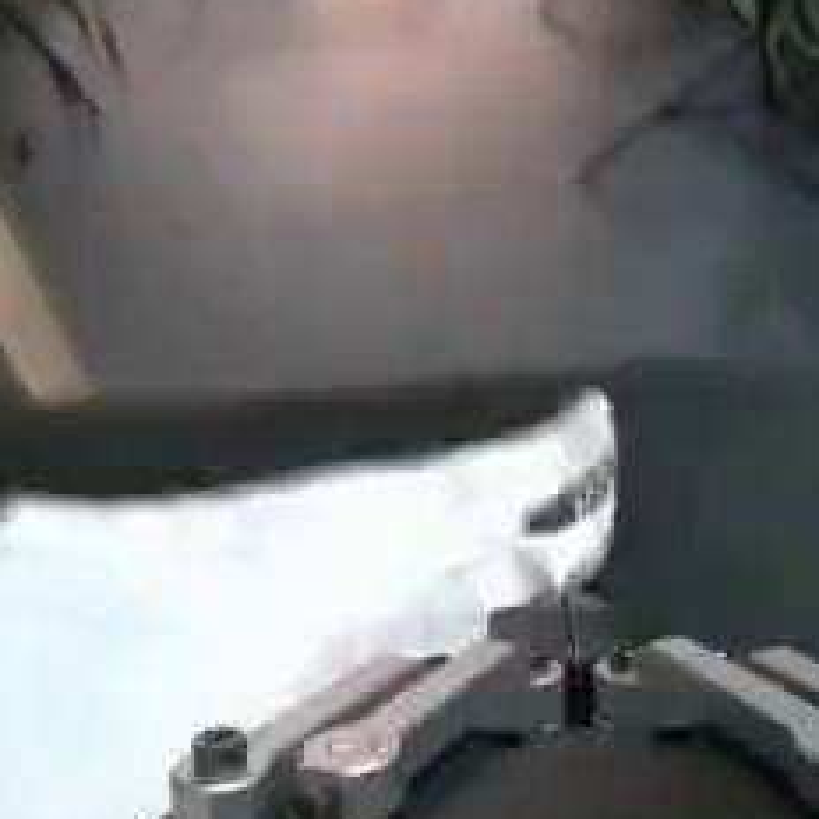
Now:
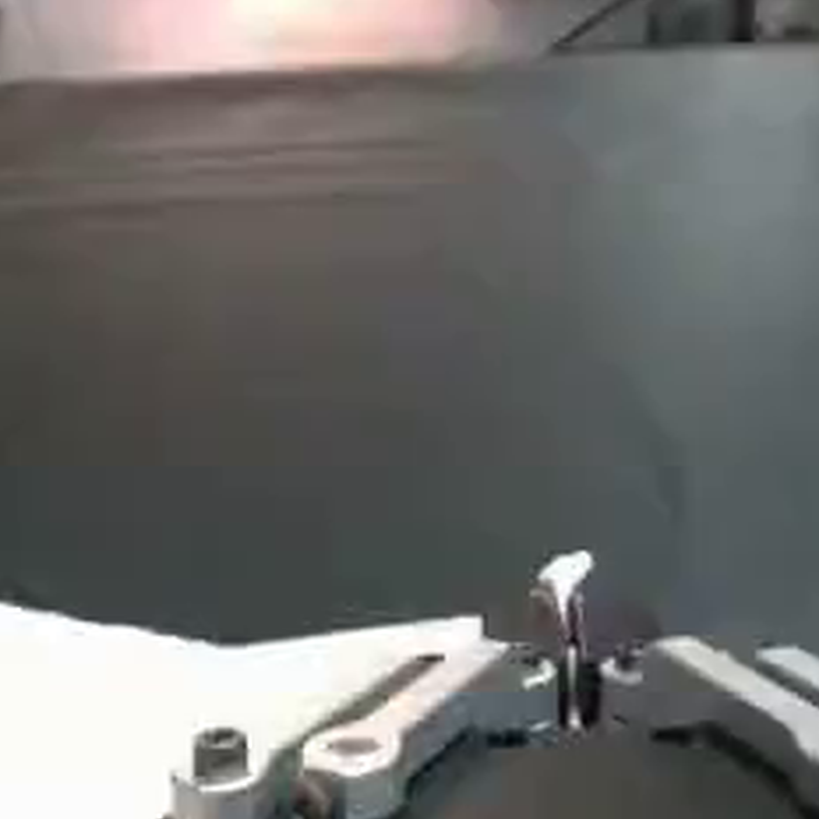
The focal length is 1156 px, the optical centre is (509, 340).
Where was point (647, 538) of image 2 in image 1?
out of view
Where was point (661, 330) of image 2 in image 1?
out of view
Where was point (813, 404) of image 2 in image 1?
out of view
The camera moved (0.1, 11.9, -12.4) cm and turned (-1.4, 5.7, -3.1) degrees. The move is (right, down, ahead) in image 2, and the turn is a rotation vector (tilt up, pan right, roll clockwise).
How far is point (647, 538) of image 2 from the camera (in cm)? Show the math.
Same point in image 1: out of view, so can't triangulate
Depth ~ 24.0 cm
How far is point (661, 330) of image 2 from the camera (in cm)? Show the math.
Same point in image 1: out of view, so can't triangulate
Depth ~ 30.1 cm
